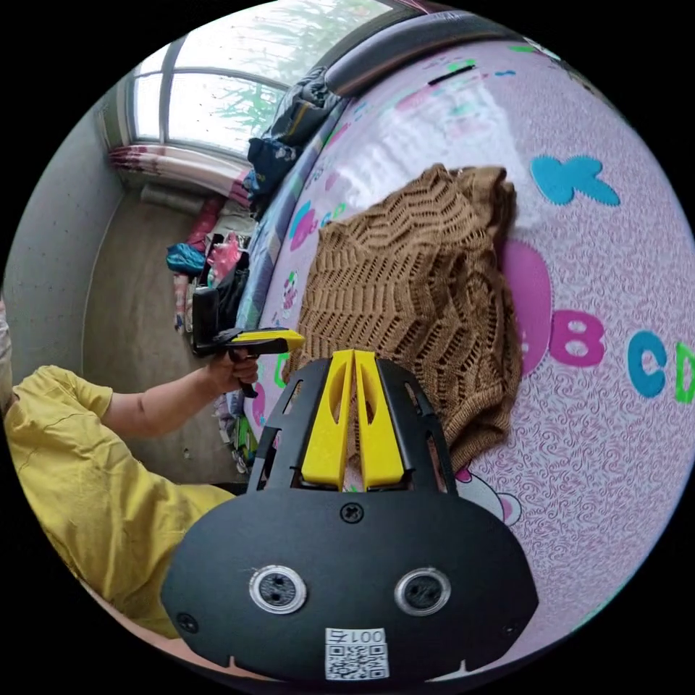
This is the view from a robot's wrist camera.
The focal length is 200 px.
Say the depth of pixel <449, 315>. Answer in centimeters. The distance between the lens and pixel <449, 315> is 14.2 cm.
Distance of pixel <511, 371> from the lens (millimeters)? Pixel <511, 371> is at a depth of 118 mm.
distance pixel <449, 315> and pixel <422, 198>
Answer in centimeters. The distance separating pixel <449, 315> and pixel <422, 198> is roughly 13.8 cm.
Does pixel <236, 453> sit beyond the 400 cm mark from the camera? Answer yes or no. No
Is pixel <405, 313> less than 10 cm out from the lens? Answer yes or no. No
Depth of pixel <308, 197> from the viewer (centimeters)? Along the camera's viewing axis, pixel <308, 197> is 57.8 cm out.
